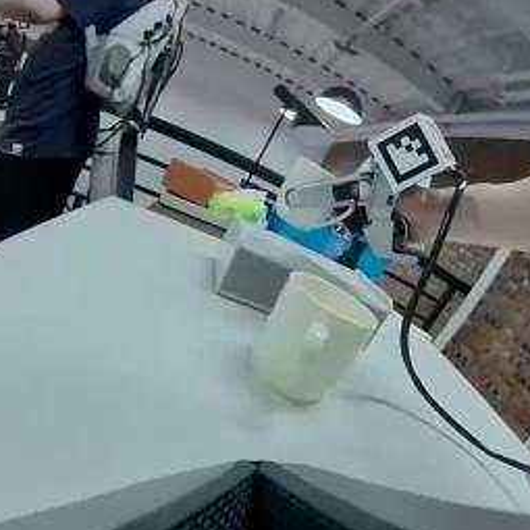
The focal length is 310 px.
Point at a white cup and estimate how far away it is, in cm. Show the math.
Position in the image: (316, 329)
Edge pixels: (271, 314), (347, 365)
Apparent size = sqrt((347 - 271)^2 + (365 - 314)^2) = 92 px
True size: about 7.4 cm
Distance = focal length * true size / apparent size = 310 * 7.4 / 92 = 24.9 cm
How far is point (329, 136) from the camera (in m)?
0.87
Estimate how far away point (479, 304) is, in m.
2.09
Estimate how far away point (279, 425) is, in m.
0.23
